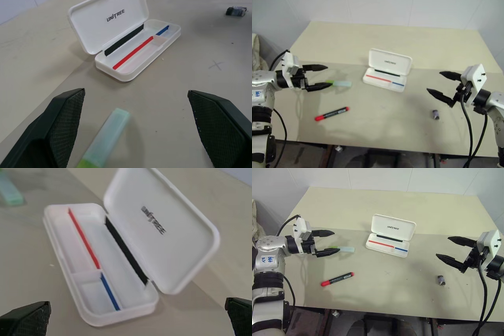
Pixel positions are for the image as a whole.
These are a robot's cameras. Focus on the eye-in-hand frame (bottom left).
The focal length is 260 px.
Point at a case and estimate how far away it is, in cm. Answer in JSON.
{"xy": [109, 269], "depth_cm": 31.6}
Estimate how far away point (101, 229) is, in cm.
36.7
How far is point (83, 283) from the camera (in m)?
0.294
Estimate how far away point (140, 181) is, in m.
0.330
